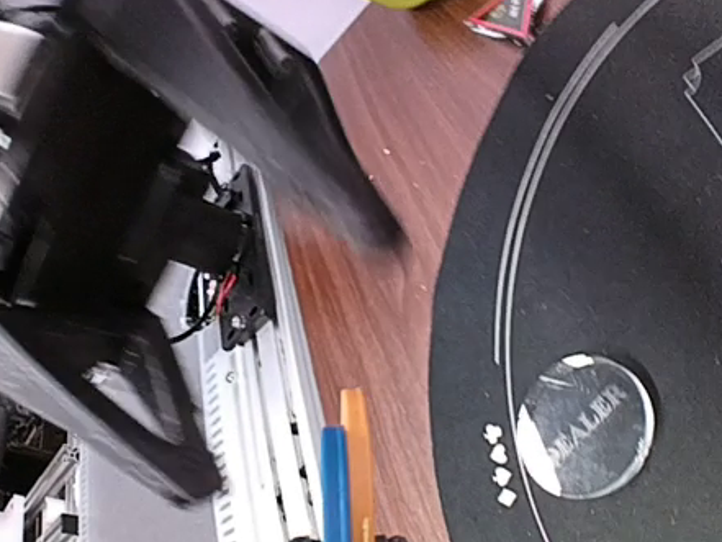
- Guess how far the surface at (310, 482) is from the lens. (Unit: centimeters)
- around 34.3 cm
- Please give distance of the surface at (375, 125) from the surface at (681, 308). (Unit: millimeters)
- around 281 mm
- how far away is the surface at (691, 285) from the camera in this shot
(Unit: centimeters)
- around 20.7 cm
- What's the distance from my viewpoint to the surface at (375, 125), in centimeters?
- around 42.5 cm
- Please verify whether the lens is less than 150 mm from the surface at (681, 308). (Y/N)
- N
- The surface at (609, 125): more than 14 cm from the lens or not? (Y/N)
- Y
